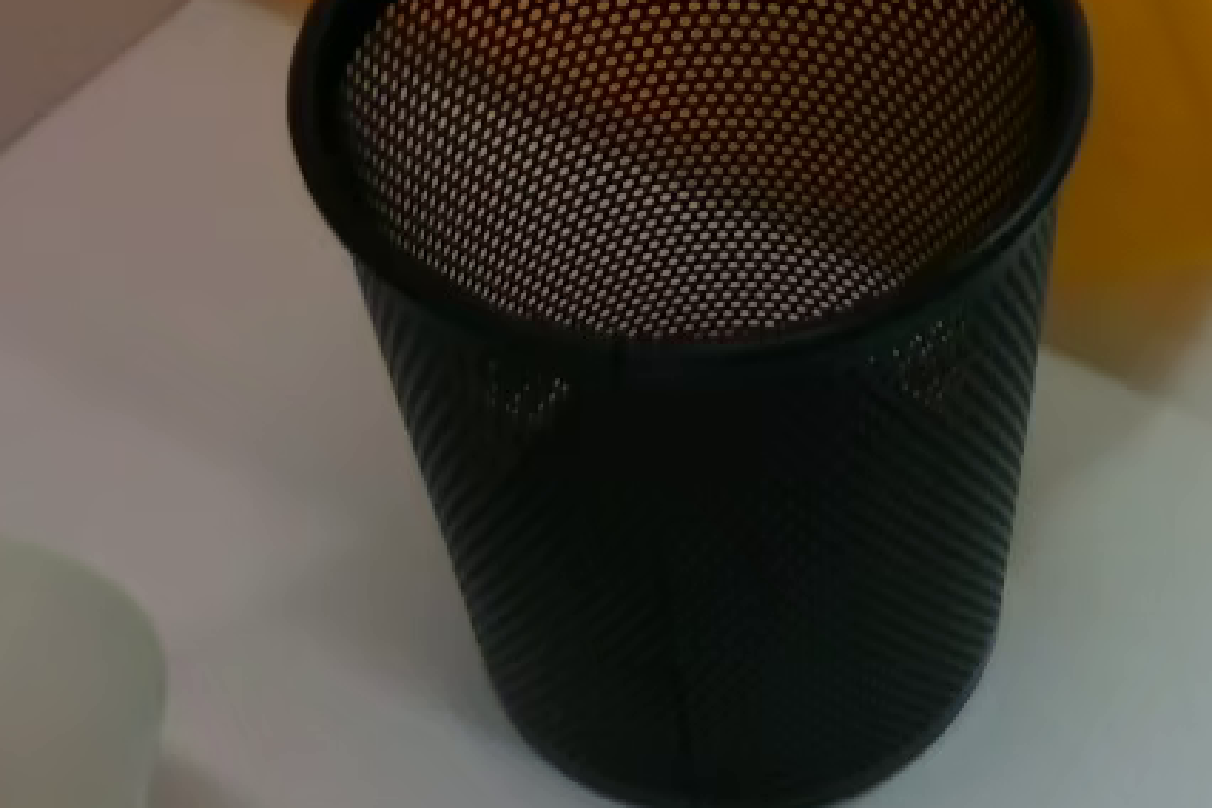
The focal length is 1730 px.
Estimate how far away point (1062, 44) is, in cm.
18.3
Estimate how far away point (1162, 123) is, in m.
0.243
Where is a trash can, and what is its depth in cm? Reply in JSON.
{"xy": [692, 109], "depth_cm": 23.5}
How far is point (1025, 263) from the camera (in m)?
0.178
